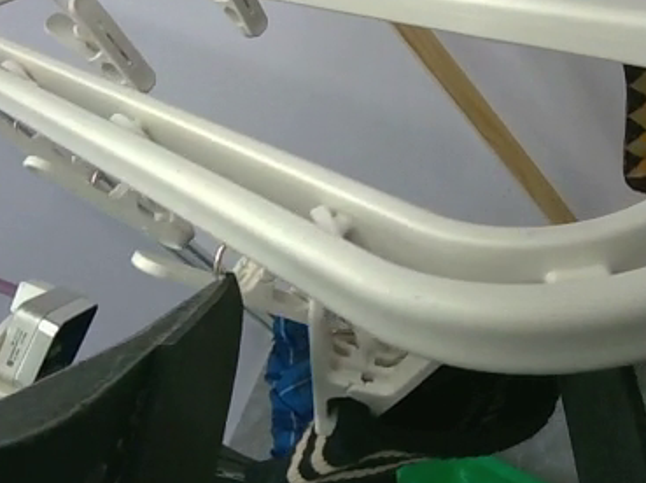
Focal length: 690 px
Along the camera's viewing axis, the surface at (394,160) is 0.86 metres out.
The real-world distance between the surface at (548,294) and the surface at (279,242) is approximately 0.05 metres.
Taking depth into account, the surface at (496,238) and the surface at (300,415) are 0.86 metres apart.
